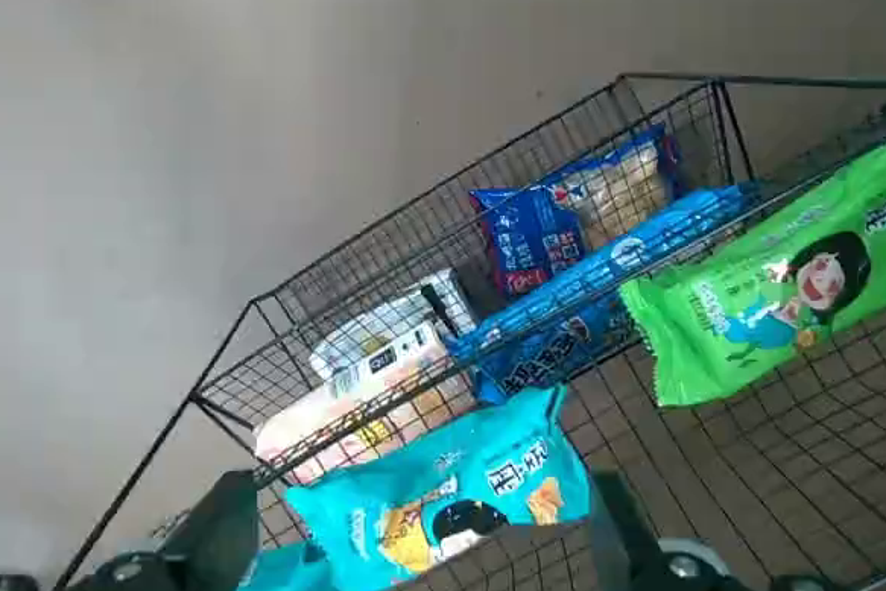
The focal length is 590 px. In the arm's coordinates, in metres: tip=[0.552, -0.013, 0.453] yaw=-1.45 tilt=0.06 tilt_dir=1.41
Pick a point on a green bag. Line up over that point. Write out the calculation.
Green bag: at (857, 246)
Going straight down, the gripper lands at: (476, 283)
Offset right in the picture ~ 0.142 m
Offset up in the picture ~ 0.058 m
Picture right, in the arm's axes = (cos(yaw), sin(yaw)) = (cos(-1.45), sin(-1.45)) = (0.121, -0.993)
Picture up, in the arm's axes = (-sin(yaw), cos(yaw)) = (0.993, 0.121)
Move = offset right * picture right + offset up * picture up = 0.142 * (0.121, -0.993) + 0.058 * (0.993, 0.121) = (0.075, -0.134) m
Goal = tip + move = (0.552, -0.013) + (0.075, -0.134) = (0.627, -0.147) m
Length of the move = sqrt(0.075**2 + (-0.134)**2) = 0.154 m
Lined up before moving (within 0.02 m)? 0.154 >= 0.02, so no
